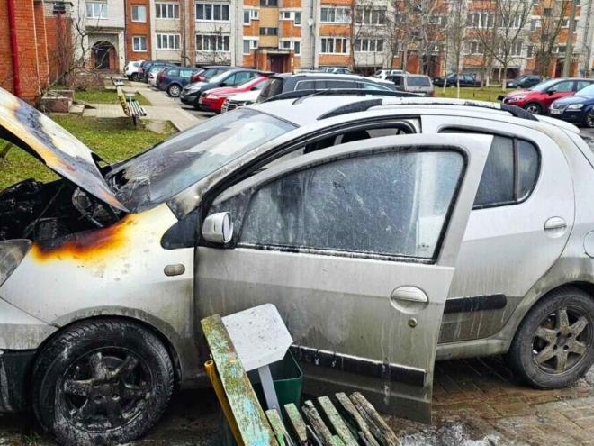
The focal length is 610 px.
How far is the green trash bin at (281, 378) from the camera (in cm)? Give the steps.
Opposite edges: (257, 396), (302, 372)
Real size ≈ 24.6 cm
Size in pixels = sqrt((302 - 257)^2 + (396 - 372)^2) = 51 px
Depth = focal length * real size / size in pixels = 610 * 24.6 / 51 = 294.2 cm
